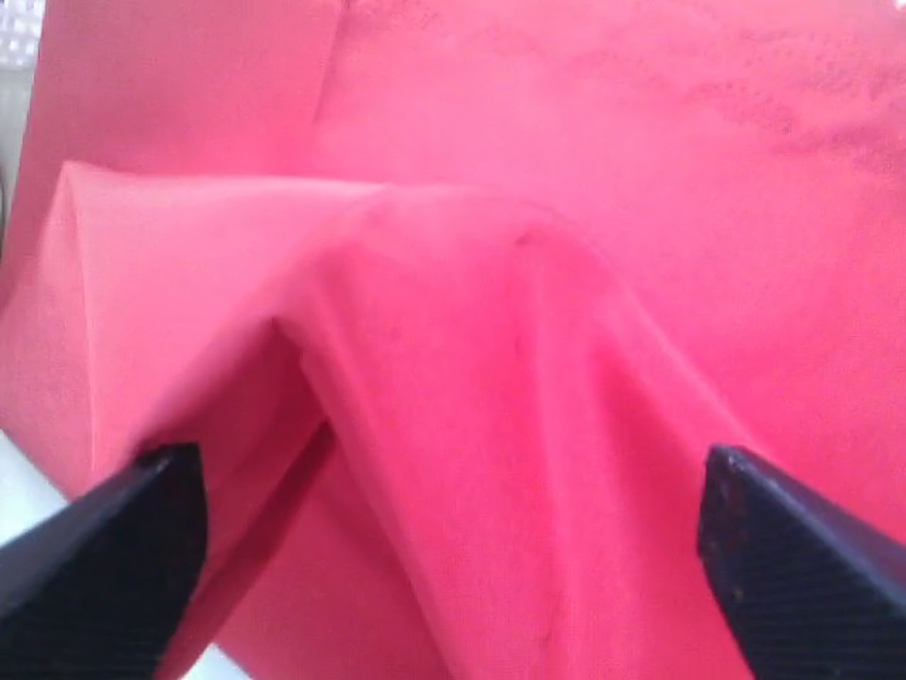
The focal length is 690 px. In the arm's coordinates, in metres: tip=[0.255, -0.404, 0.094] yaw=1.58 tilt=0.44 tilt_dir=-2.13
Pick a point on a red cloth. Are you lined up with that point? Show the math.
Red cloth: pixel (592, 244)
Where the gripper would land: (583, 369)
Error right in the image ≈ 0.000 m
Error up in the image ≈ 0.039 m
Image right, in the arm's axes = (cos(yaw), sin(yaw)) = (cos(1.58), sin(1.58)) = (-0.009, 1.000)
Image up, in the arm's axes = (-sin(yaw), cos(yaw)) = (-1.000, -0.009)
Move = error right × image right + error up × image up = 0.000 × (-0.009, 1.000) + 0.039 × (-1.000, -0.009) = (-0.039, 0.000) m
New position = tip + move = (0.255, -0.404) + (-0.039, 0.000) = (0.216, -0.404) m
Length of the move = √((-0.039)² + 0.000²) = 0.039 m
Lined up (within 0.02 m)? 0.039 ≥ 0.02, so no
